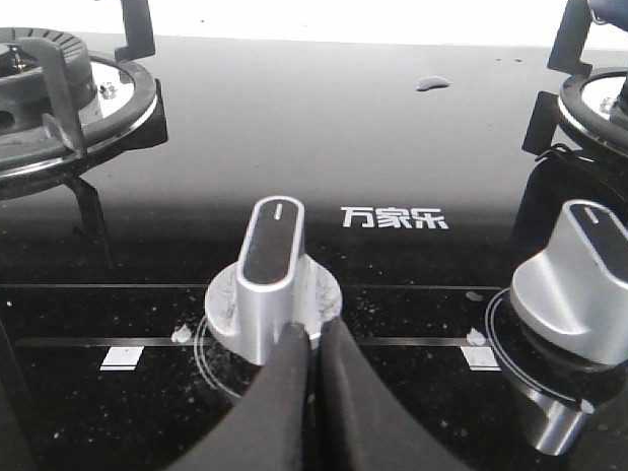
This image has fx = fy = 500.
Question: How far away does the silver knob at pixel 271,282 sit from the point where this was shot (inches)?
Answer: roughly 5.1 inches

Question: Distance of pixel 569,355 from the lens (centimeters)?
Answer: roughly 15.7 centimeters

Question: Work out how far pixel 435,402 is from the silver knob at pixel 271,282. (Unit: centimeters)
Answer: roughly 6.6 centimeters

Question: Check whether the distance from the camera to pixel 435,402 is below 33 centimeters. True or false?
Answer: true

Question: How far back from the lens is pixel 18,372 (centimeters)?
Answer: roughly 15.9 centimeters

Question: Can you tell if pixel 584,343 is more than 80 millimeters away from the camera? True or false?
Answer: true

